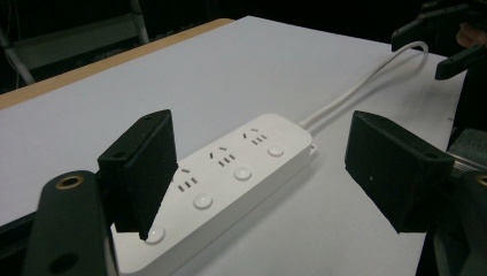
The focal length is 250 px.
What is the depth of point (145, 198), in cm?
8.1
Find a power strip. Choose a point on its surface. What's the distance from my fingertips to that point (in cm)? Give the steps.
Where the fingertips would meet: pixel (254, 127), depth ≈ 10.8 cm
Power strip: pixel (230, 175), depth ≈ 21.7 cm
Ahead = object depth − fingertip depth = 21.7 − 10.8 = 10.9 cm
Right of the fingertips ≈ -1.6 cm
Down from the fingertips ≈ 3.7 cm
Distance = √(ahead² + right² + down²) = √(10.9² + (-1.6)² + 3.7²) = 11.6 cm
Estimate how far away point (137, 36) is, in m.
2.052
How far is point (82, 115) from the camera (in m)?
0.345
